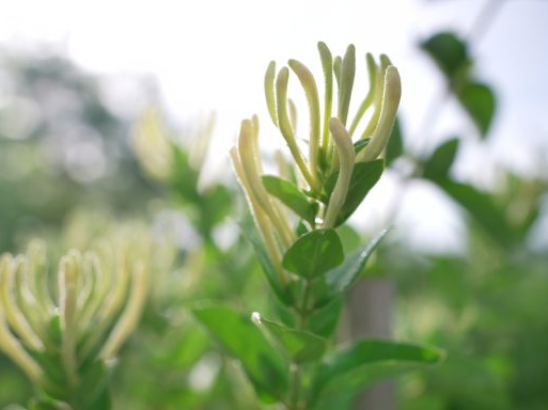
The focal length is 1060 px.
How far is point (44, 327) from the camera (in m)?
0.36
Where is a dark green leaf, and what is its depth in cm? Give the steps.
Location: (369, 365)
Edge pixels: (313, 381), (439, 350)
Span in pixels = √((439 − 313)² + (381 − 350)²) = 130 px
Actual span ≈ 4.2 cm
Distance from the camera = focal length × actual span / span in pixels = 1060 × 4.2 / 130 = 34.2 cm
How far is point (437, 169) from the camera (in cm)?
43.7
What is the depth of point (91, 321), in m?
0.36
